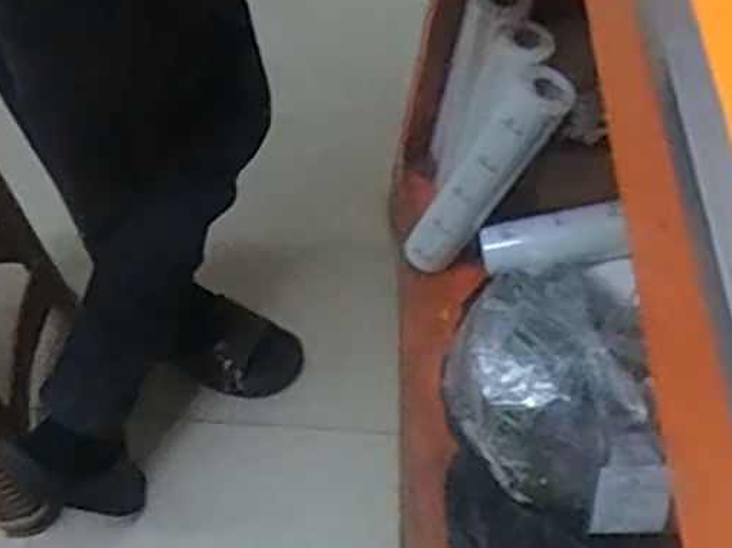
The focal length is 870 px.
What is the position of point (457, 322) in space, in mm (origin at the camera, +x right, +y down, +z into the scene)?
(115, 63, 1148)

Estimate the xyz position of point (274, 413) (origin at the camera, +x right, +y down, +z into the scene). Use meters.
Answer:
(-0.137, 0.209, 1.293)

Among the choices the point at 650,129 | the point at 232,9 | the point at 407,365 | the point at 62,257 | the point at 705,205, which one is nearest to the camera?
the point at 705,205

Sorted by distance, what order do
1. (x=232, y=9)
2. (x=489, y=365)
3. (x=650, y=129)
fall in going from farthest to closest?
(x=489, y=365) > (x=232, y=9) > (x=650, y=129)

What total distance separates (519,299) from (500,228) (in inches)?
4.98

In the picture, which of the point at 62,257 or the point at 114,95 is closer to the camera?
the point at 114,95

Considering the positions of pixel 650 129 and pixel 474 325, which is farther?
pixel 474 325

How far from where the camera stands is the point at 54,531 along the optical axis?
3.676 ft

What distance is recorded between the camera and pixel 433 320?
1198 millimetres

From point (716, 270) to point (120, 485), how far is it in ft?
3.164

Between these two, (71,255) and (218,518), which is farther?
(71,255)

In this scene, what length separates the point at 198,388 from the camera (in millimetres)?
1234

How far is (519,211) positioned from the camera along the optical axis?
1.135 metres

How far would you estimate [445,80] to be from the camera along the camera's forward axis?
1.237 metres

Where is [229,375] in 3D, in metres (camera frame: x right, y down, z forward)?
(-0.199, 0.149, 1.258)

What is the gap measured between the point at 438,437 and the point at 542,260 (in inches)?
10.22

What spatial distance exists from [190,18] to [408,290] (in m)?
0.509

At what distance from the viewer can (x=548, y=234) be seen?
45.00 inches

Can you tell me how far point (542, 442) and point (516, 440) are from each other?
2.8cm

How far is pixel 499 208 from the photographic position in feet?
3.673

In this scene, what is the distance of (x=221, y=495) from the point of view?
125.1 centimetres

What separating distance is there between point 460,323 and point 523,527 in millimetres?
261

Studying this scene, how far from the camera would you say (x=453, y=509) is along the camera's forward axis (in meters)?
1.022
